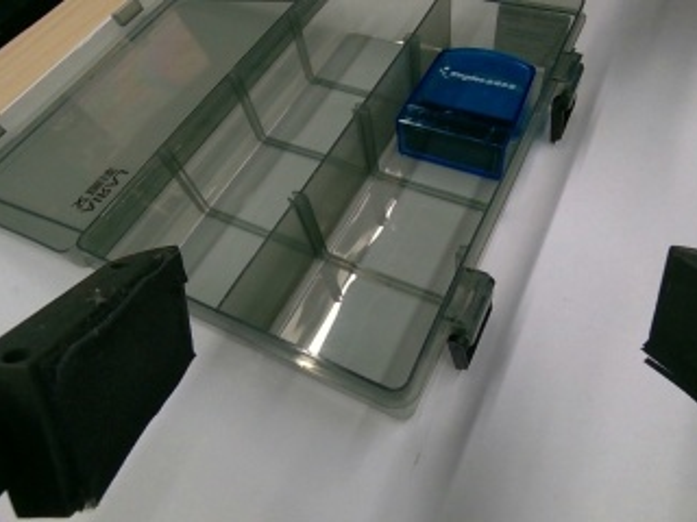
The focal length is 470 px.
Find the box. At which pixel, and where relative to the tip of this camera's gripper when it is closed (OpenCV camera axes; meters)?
[301,218], offset (-0.036, -0.018, 0.066)

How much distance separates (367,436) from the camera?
16.2 centimetres

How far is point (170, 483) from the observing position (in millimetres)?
166

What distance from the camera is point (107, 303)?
71 millimetres

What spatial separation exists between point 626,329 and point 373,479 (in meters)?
0.10

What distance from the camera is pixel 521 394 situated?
0.524ft

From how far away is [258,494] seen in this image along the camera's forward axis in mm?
159

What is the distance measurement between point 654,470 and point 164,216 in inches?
8.05

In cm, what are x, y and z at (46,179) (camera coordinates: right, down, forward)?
(-15.4, -4.2, 25.4)

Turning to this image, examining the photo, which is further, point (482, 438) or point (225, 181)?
point (225, 181)

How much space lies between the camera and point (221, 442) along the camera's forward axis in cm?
17.0

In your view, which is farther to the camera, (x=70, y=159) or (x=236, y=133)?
(x=70, y=159)

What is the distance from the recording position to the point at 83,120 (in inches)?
10.87

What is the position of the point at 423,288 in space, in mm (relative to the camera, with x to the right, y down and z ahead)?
(30, 11, 186)

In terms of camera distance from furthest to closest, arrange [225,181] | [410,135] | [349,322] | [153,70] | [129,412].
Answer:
1. [153,70]
2. [225,181]
3. [410,135]
4. [349,322]
5. [129,412]

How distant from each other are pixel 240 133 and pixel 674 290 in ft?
0.64

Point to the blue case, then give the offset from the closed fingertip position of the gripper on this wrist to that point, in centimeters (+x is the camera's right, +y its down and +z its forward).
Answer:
(467,109), offset (3.3, -6.8, 9.2)

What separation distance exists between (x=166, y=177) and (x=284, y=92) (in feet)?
0.28

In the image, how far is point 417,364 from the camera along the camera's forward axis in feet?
0.42
